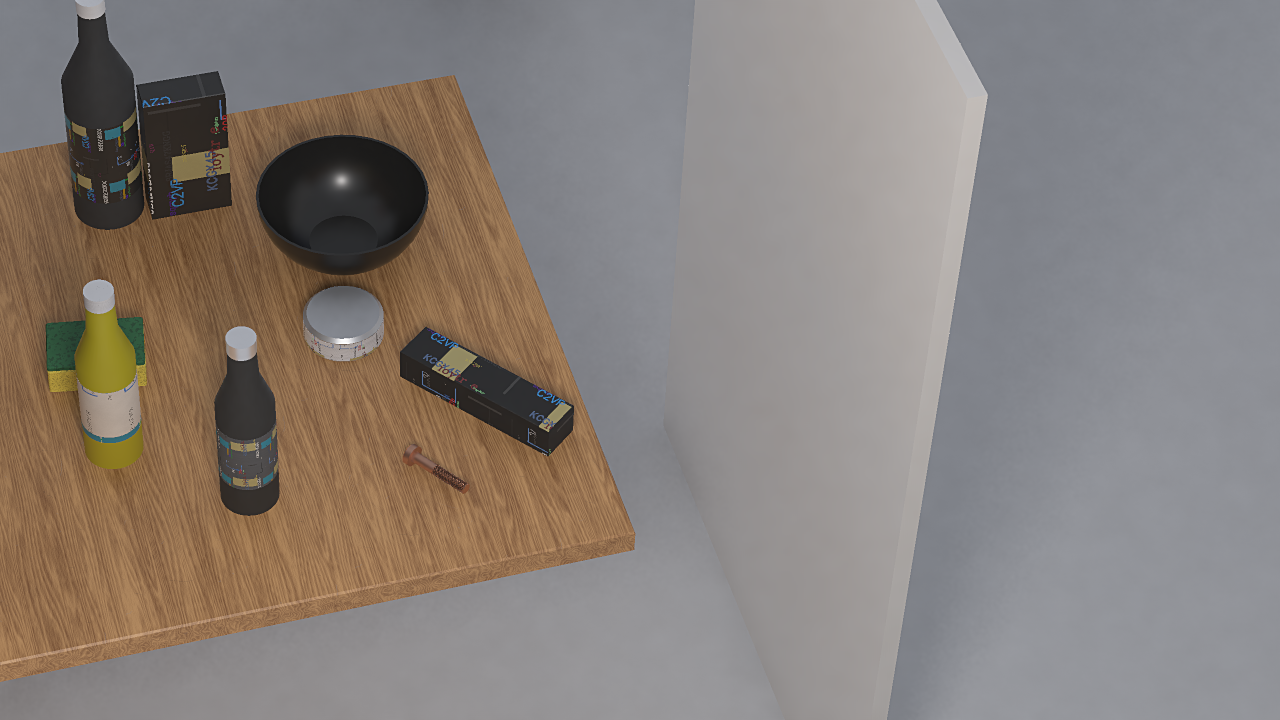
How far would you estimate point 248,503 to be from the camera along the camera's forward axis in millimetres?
3459

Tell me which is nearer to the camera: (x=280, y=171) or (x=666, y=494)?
(x=280, y=171)

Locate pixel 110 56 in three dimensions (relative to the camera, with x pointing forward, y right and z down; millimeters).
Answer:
(3592, -553, -317)

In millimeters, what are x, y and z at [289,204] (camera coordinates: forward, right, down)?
(3746, -382, -169)

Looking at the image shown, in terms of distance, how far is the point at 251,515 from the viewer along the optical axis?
11.394ft

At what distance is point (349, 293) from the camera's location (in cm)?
364.2

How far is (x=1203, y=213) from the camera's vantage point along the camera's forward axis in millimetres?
4836

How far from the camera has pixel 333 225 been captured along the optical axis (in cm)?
375.3

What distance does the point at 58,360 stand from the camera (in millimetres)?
3553

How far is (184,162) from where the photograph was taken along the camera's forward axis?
3.704 meters

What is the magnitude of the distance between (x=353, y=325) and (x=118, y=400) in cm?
29.2

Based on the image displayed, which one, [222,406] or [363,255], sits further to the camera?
[363,255]

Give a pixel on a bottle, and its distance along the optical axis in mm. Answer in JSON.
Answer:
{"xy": [107, 383], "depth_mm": 3413}

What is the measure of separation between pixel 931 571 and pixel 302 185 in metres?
1.064

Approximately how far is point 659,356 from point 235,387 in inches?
51.86

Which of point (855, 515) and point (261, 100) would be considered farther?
point (261, 100)

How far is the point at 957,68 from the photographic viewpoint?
3173 millimetres

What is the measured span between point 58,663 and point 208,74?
684 mm
